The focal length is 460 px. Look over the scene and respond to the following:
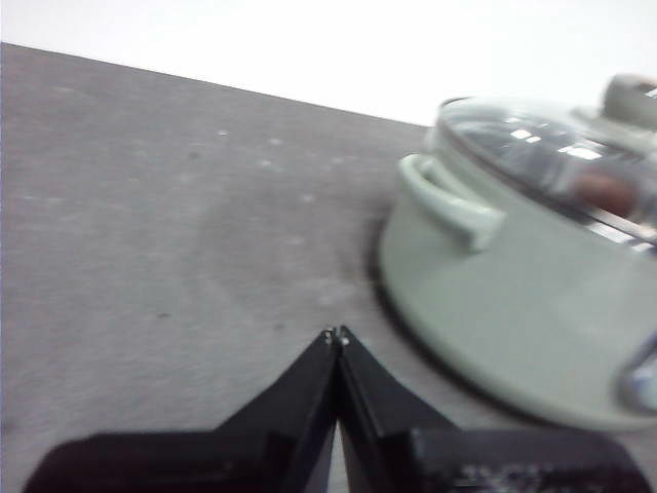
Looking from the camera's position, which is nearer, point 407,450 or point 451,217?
point 407,450

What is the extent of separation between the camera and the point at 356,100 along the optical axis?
0.800 meters

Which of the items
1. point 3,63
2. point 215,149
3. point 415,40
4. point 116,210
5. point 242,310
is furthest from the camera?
point 415,40

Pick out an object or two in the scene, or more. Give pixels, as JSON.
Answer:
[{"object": "egg", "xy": [600, 189]}]

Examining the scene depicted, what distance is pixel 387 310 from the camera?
355 millimetres

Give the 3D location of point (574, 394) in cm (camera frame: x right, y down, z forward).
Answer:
(13.2, 8.2, 26.0)

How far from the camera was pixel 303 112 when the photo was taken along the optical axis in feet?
2.359

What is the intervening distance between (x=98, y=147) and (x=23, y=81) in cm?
18.5

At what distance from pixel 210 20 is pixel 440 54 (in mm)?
373

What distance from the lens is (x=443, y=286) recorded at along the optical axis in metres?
0.286

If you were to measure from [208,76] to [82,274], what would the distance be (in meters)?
0.503

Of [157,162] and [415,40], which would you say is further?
[415,40]

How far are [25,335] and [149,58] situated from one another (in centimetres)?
54.9

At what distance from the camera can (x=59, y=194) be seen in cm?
36.9

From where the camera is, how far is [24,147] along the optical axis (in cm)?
41.7

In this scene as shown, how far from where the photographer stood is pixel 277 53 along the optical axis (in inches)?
28.56

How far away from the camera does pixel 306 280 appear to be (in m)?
0.360

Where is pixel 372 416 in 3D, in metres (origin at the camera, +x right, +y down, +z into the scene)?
(0.006, 0.030, 0.083)
